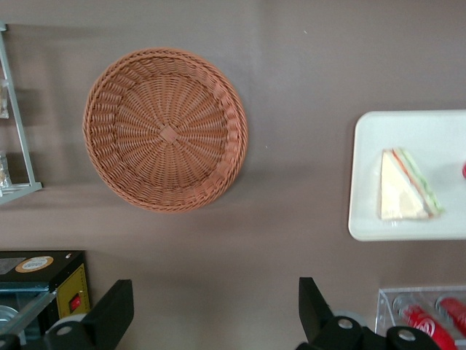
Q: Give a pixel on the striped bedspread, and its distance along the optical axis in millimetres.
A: Not found
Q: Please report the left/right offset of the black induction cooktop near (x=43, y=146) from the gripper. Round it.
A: Not found
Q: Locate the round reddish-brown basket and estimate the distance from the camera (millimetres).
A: (x=166, y=129), 550 mm
